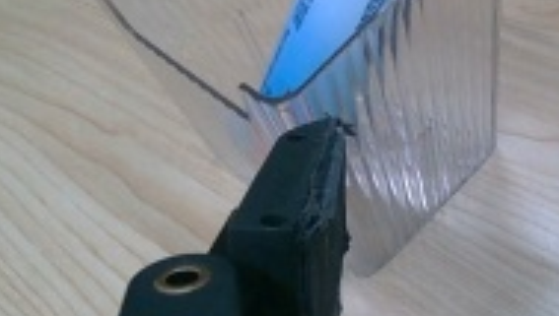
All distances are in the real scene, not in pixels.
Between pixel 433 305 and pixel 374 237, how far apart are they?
3.4 cm

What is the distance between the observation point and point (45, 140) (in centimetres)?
33.3

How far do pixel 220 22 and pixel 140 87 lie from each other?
8.9 centimetres

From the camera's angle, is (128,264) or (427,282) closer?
(427,282)

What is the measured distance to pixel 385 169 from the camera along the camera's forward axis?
7.67 inches

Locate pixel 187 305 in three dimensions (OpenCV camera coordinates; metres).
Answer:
(-0.009, 0.015, 0.069)

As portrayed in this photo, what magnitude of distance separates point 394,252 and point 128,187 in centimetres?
12.6

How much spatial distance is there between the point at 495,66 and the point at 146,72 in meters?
0.189

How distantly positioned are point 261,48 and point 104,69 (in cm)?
10.7

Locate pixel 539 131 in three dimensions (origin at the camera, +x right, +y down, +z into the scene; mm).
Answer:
(106, -11, 248)

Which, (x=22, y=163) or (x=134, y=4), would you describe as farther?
(x=22, y=163)

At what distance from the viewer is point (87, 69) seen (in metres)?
0.356

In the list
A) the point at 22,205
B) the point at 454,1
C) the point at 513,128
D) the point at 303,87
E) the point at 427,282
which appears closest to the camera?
the point at 303,87

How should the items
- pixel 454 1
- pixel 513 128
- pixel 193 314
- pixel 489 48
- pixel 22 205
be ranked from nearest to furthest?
pixel 193 314, pixel 454 1, pixel 489 48, pixel 513 128, pixel 22 205

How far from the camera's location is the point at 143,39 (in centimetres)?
21.7

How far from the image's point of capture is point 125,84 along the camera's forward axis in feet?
1.114

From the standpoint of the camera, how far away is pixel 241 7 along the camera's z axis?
0.864 feet

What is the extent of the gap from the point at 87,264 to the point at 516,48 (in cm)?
20.4

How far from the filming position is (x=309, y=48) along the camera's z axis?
19.6 cm

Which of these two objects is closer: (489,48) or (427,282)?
(489,48)

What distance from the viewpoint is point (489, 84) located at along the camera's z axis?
0.214 m

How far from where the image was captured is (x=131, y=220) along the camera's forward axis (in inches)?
11.30

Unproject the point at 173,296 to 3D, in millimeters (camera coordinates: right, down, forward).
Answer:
(-11, 14, 71)
